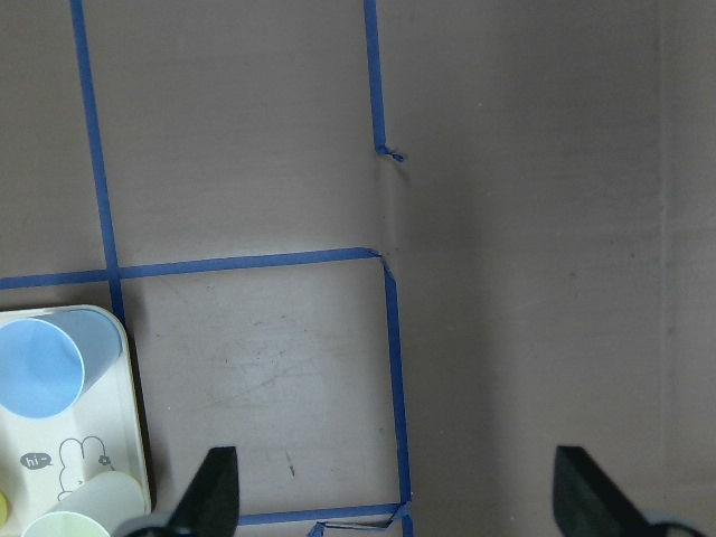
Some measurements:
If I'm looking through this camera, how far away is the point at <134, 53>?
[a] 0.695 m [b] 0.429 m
b
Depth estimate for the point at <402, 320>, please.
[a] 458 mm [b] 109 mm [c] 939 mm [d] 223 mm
a
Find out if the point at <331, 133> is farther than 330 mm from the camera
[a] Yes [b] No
a
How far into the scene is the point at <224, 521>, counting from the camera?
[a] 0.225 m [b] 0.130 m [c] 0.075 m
b
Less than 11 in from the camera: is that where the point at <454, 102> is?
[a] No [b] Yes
a
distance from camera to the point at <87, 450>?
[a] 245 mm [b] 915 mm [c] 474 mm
c
